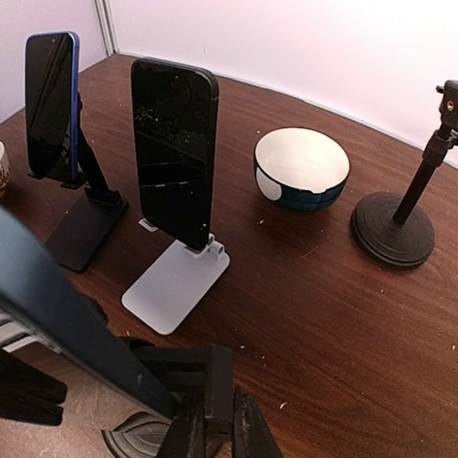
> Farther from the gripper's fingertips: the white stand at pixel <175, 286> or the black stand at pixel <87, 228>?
the black stand
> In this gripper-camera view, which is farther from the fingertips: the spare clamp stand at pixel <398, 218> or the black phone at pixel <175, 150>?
the spare clamp stand
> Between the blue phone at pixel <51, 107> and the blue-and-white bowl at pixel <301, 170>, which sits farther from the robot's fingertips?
the blue-and-white bowl
